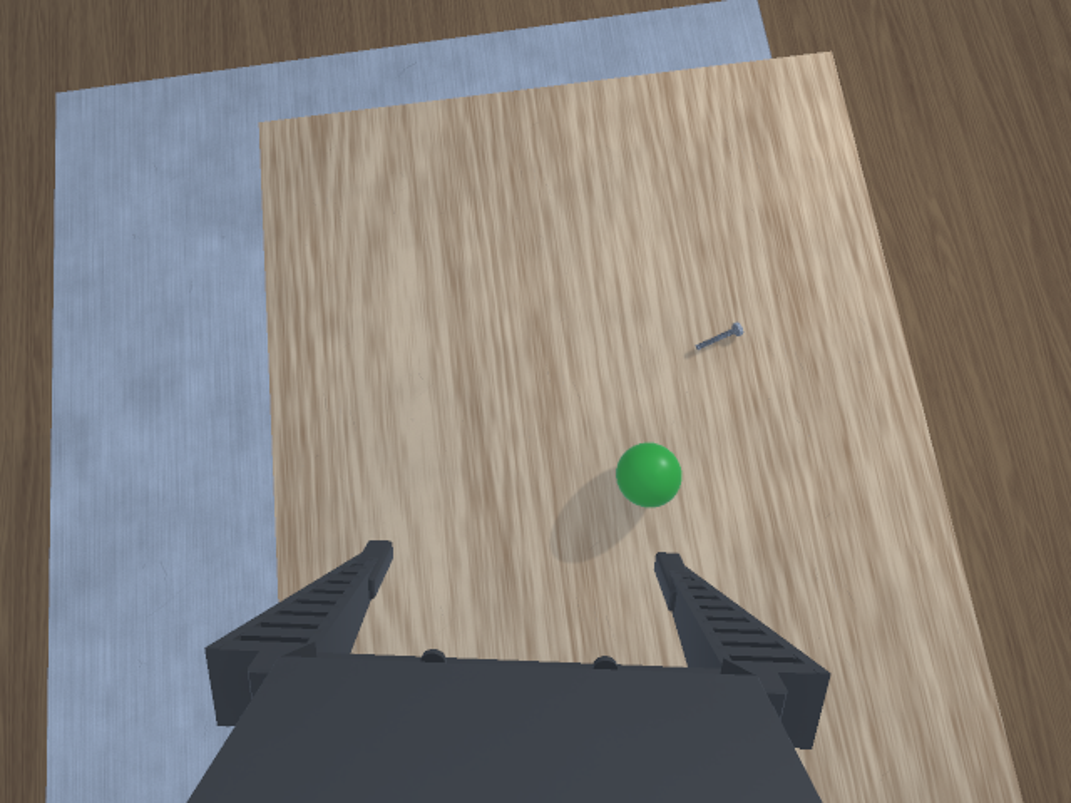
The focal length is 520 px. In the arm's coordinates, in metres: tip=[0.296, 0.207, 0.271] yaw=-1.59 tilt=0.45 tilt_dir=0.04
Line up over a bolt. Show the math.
Bolt: pixel (733, 330)
Spot straight below the gripper: (534, 521)
Offset right in the image ≈ 0.129 m
Offset up in the image ≈ 0.130 m
Image right, in the arm's axes = (cos(yaw), sin(yaw)) = (cos(-1.59), sin(-1.59)) = (-0.019, -1.000)
Image up, in the arm's axes = (-sin(yaw), cos(yaw)) = (1.000, -0.019)
Move = offset right × image right + offset up × image up = 0.129 × (-0.019, -1.000) + 0.130 × (1.000, -0.019) = (0.128, -0.131) m
Target = tip + move = (0.296, 0.207) + (0.128, -0.131) = (0.424, 0.076) m
Length of the move = √(0.128² + (-0.131)²) = 0.183 m
Lined up to begin with (within 0.02 m)? 0.183 ≥ 0.02, so no
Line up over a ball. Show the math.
Ball: pixel (648, 475)
Spot straight below the gripper: (534, 521)
Offset right in the image ≈ 0.065 m
Offset up in the image ≈ 0.030 m
Image right, in the arm's axes = (cos(yaw), sin(yaw)) = (cos(-1.59), sin(-1.59)) = (-0.019, -1.000)
Image up, in the arm's axes = (-sin(yaw), cos(yaw)) = (1.000, -0.019)
Move = offset right × image right + offset up × image up = 0.065 × (-0.019, -1.000) + 0.030 × (1.000, -0.019) = (0.029, -0.066) m
Target = tip + move = (0.296, 0.207) + (0.029, -0.066) = (0.325, 0.141) m
Length of the move = √(0.029² + (-0.066)²) = 0.072 m
Lined up to begin with (within 0.02 m)? 0.072 ≥ 0.02, so no
